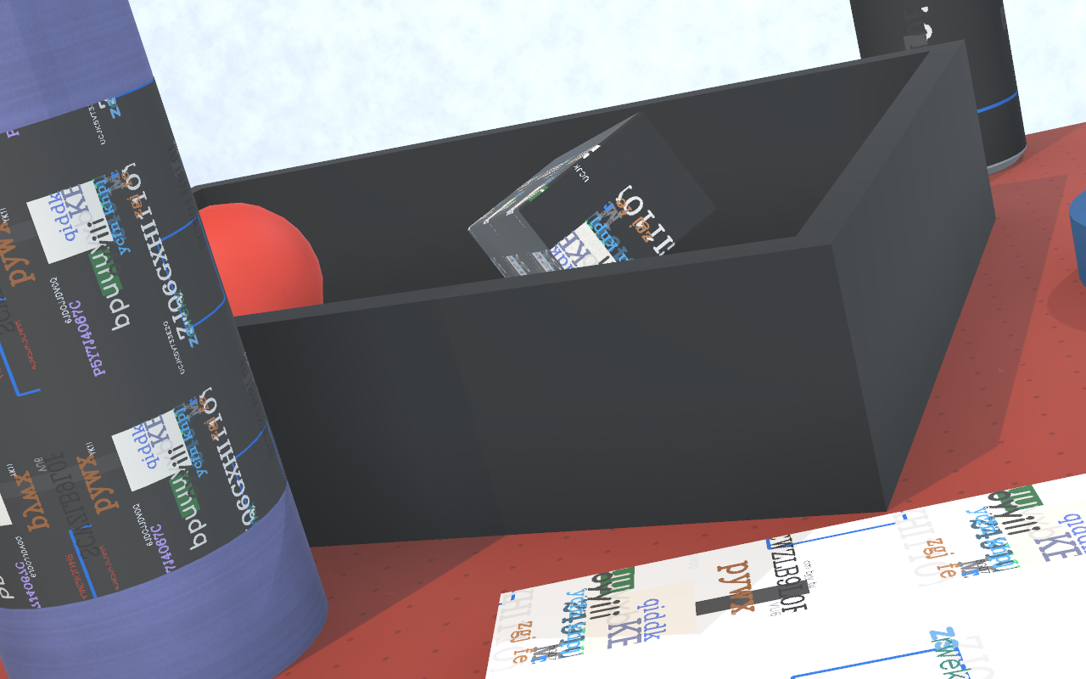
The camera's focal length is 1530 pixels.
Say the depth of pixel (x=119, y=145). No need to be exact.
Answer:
370 millimeters
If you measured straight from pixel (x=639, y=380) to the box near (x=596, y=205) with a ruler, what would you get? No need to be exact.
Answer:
73 millimeters
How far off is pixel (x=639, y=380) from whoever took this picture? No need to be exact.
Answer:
418 millimeters
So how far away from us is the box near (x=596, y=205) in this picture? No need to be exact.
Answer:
469 millimeters
